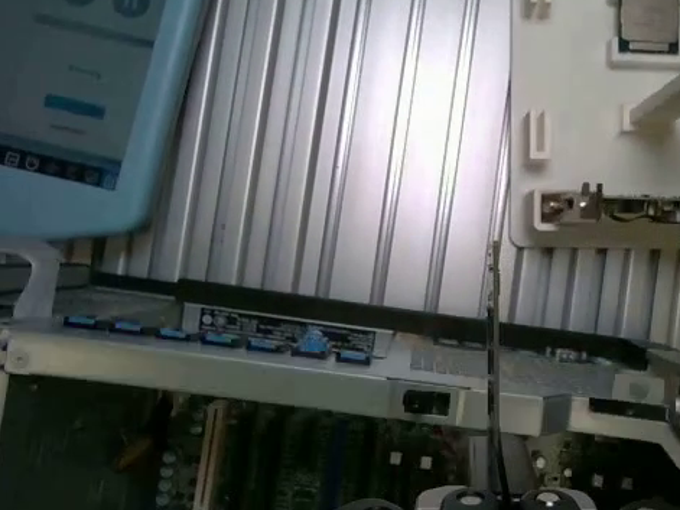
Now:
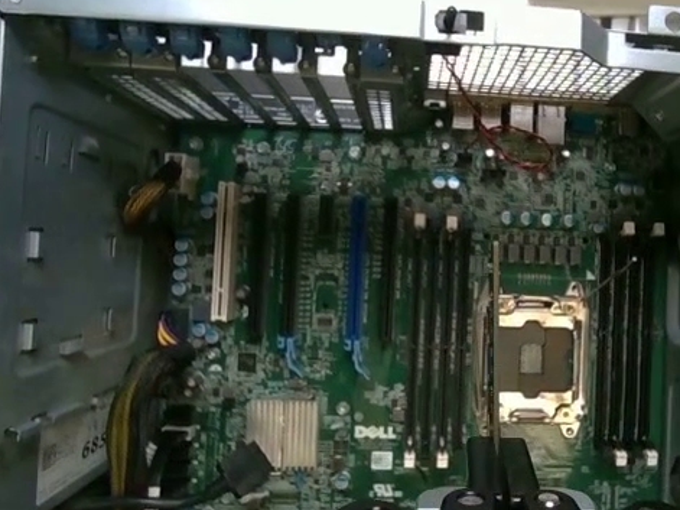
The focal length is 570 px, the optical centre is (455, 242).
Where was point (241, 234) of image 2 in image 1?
[227, 447]
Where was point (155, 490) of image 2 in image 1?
out of view
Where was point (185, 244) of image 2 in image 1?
[173, 456]
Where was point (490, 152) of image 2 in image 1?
hidden
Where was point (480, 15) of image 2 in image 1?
[446, 396]
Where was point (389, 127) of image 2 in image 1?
hidden
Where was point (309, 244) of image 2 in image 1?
[290, 461]
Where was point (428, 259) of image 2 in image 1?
[401, 486]
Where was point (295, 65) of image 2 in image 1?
hidden
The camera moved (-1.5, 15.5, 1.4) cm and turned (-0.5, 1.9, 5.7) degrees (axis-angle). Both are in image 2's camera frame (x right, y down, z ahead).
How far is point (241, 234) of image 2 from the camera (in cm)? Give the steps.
Match in image 1: (227, 447)
Lens distortion: small
Corrected for the turn = (227, 447) rotated by (0.5, -1.9, -5.7) degrees = (227, 467)
Parallax in y = 467 - 234 = 233 px
Pixels from centre = 467 - 242 = 225 px
Depth = (focal length * move down - pixels from centre * move ahead) / parallax = (570 * 15.5 - 225 * 1.4) / 233 = (8835 - 315) / 233 = 8520 / 233 = 36.6 cm
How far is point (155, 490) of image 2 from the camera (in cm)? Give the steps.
Match in image 1: out of view, so can't triangulate
Estimated depth ≈ 30.4 cm
